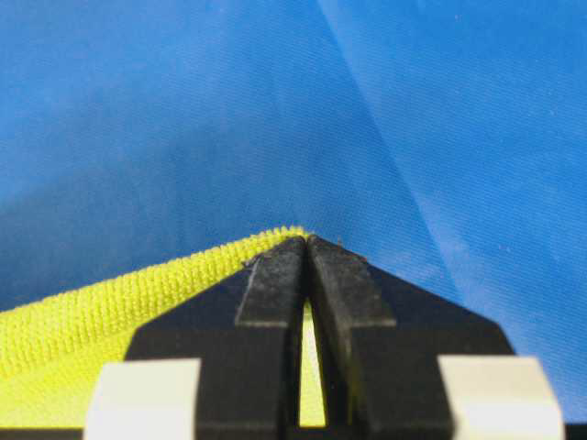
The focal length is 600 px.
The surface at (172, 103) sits 25.7 cm from the camera.
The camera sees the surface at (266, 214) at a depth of 25.1 cm.
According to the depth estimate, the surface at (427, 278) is 25.0 cm from the camera.
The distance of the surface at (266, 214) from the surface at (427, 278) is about 7.3 cm.
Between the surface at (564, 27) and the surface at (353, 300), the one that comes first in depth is the surface at (353, 300).
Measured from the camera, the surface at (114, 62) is 25.9 cm away.
